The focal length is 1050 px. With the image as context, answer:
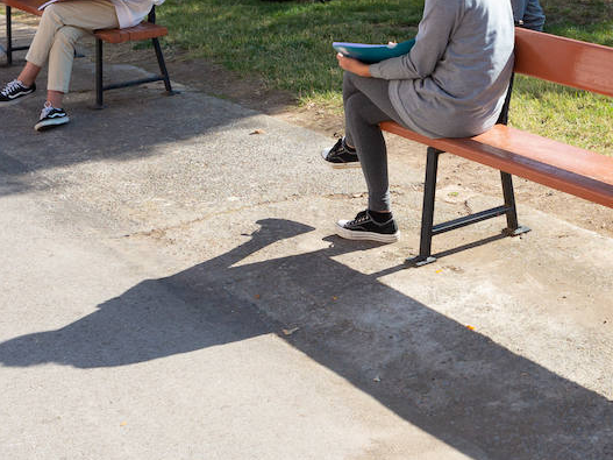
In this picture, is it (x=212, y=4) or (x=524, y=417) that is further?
(x=212, y=4)

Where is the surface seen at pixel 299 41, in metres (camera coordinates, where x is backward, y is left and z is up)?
(-9.51, 0.06, 1.70)

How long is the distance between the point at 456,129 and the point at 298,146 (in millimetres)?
2091

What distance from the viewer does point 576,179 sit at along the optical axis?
4.32 meters

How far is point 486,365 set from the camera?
13.2 feet

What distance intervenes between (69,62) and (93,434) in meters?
4.12

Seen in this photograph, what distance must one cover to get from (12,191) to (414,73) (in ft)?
8.57

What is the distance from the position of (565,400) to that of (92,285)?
228 centimetres

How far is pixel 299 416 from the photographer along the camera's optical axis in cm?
379

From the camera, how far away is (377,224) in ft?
17.0

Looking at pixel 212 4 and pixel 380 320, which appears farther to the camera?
pixel 212 4

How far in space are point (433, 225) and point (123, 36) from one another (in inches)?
128

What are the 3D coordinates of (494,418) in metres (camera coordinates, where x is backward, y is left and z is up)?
(-3.68, -0.66, -0.66)

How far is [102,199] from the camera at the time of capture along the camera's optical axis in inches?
238

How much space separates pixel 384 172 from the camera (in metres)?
5.17

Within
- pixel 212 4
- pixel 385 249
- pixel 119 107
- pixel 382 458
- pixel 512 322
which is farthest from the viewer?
pixel 212 4

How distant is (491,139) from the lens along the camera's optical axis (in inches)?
192

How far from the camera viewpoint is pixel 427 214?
4.92 metres

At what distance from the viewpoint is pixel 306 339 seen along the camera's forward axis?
435 centimetres

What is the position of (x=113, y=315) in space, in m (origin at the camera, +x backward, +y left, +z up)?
(-4.68, 0.79, -0.35)

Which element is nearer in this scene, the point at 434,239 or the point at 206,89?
the point at 434,239

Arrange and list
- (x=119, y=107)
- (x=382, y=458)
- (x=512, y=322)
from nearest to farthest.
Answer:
(x=382, y=458) → (x=512, y=322) → (x=119, y=107)

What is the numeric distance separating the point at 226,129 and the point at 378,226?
2.24 metres
